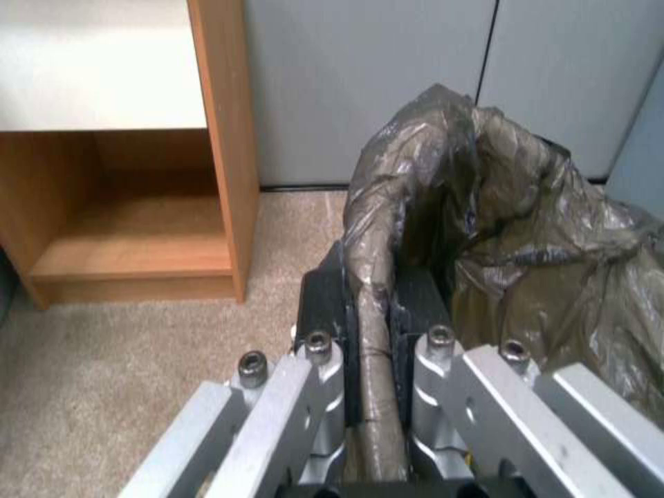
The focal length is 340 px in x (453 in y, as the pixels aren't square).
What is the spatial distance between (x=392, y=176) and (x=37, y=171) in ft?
2.465

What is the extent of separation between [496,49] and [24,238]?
38.81 inches

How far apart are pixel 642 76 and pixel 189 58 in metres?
0.997

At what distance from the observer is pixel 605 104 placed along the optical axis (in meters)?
0.835

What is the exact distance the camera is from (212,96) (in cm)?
46.3

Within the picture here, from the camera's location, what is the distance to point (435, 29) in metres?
0.736

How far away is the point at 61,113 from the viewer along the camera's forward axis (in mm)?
443

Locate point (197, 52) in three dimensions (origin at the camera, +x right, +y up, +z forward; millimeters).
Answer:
(-166, 187, 425)

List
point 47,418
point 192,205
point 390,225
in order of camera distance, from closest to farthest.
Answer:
1. point 390,225
2. point 47,418
3. point 192,205

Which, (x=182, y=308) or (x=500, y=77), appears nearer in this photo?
(x=182, y=308)

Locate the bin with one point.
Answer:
(526, 228)

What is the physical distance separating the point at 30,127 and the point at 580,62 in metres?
1.051

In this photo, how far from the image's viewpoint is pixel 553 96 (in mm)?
823

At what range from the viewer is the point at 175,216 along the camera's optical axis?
2.432 ft

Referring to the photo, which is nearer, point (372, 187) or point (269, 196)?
point (372, 187)

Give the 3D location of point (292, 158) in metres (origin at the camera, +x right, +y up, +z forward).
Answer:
(-0.097, 0.184, 0.893)

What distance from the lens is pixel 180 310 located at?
65.7cm

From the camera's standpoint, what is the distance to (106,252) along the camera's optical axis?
0.662 metres
